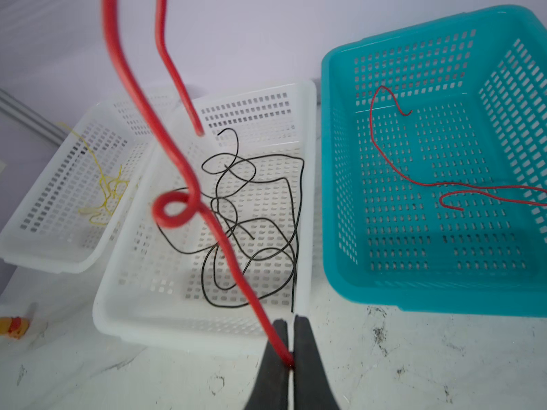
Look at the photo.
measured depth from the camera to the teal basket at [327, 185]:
25.1 cm
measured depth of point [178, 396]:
31.9 cm
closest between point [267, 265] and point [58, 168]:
point [267, 265]
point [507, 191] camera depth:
27.3 cm
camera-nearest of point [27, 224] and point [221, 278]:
point [221, 278]
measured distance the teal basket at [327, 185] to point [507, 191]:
23.9 cm
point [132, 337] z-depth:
26.1 cm
